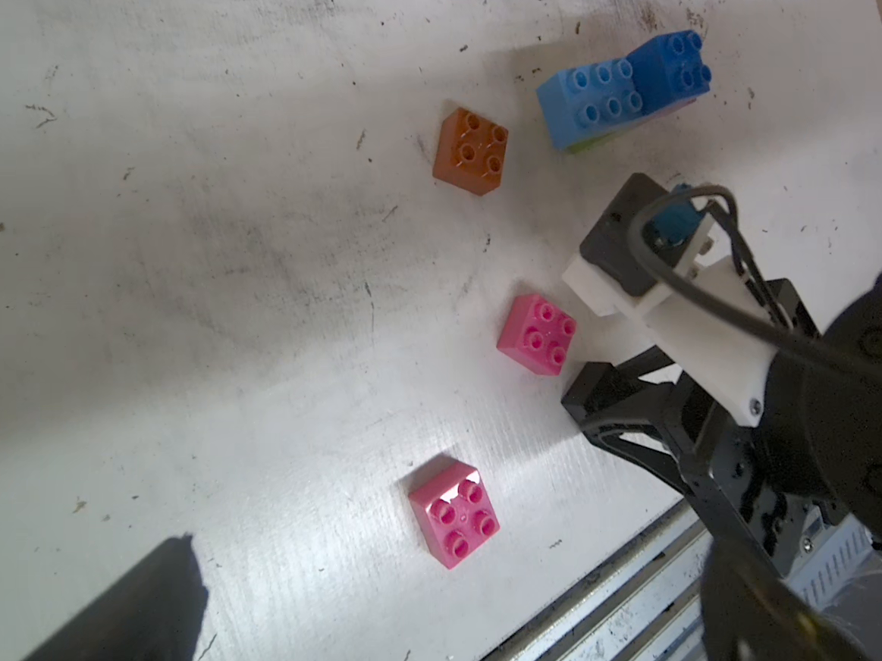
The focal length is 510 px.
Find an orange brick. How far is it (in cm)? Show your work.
Position in the image: (469, 149)
Endpoints: (438, 145), (505, 158)
Span in the image = √((505 − 438)² + (158 − 145)²) = 68 px
Actual span ≈ 3.5 cm
Distance from the camera = focal length × actual span / span in the image = 510 × 3.5 / 68 = 26.2 cm
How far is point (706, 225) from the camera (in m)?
0.205
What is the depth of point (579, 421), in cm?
29.0
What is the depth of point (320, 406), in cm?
23.3
